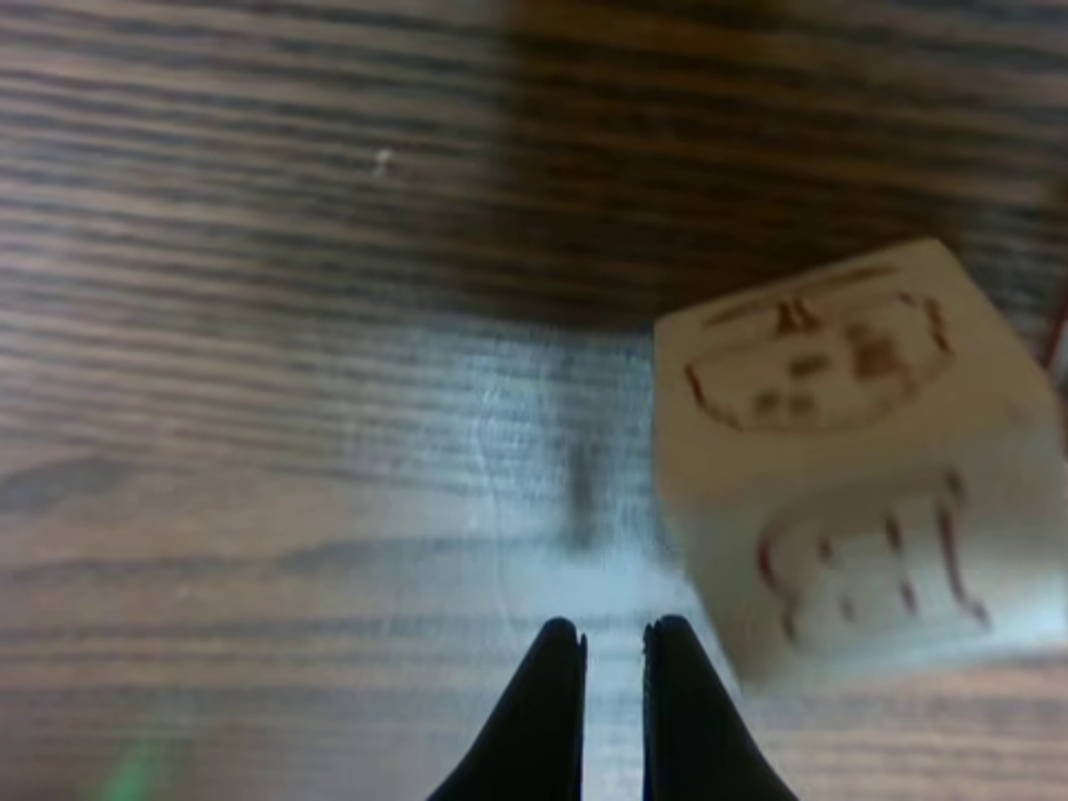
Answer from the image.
Operator: Which side of the image has the whitish block @ (859, 437) in it, left or right?
Options: left | right
Robot: right
Operator: To tow the whitish block @ (859, 437) closer to the centre of the photo, which side of it should the rope be tied to, right or left?
Options: right | left
Robot: left
